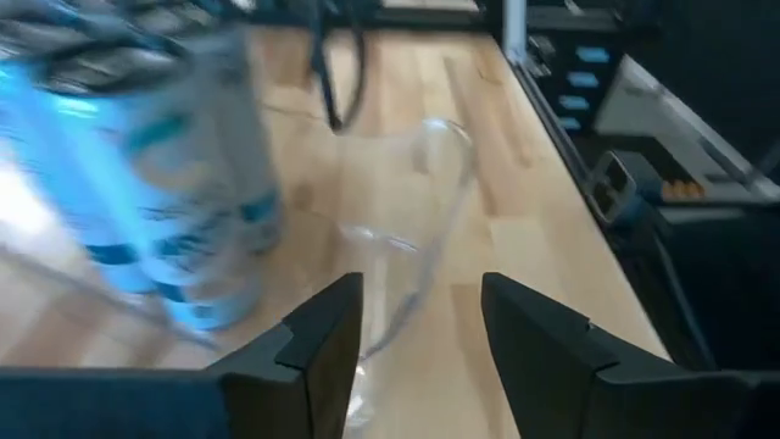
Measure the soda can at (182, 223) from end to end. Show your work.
Real size ≈ 16.1 cm
Opposite edges: (103, 43), (226, 324)
Apparent size = √((226 - 103)² + (324 - 43)²) = 307 px
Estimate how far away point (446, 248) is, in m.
0.309
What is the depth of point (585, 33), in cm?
64.4
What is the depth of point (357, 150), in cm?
39.6
